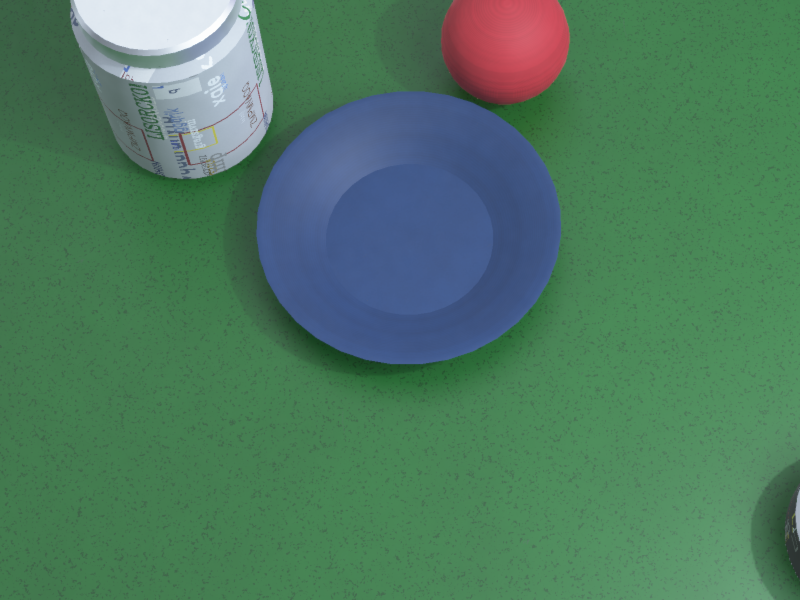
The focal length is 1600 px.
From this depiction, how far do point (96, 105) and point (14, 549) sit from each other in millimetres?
245

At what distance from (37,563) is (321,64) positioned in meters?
0.304

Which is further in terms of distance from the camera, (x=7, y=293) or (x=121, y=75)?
(x=7, y=293)

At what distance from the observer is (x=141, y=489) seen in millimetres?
773

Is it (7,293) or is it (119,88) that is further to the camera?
(7,293)

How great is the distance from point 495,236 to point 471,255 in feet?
0.053

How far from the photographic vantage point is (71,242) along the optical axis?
828 millimetres

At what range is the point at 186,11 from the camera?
0.738 metres

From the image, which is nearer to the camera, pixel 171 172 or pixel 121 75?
pixel 121 75

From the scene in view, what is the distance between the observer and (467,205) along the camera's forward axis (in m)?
0.824

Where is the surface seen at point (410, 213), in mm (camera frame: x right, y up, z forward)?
(5, 45, 823)

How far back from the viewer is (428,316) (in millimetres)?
798

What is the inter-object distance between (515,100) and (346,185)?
0.098 metres

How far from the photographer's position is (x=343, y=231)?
2.691 feet

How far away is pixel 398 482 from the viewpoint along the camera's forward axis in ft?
2.525

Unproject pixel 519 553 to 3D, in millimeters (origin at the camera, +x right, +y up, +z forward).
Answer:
(56, -120, 754)

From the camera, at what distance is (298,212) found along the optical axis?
817 millimetres
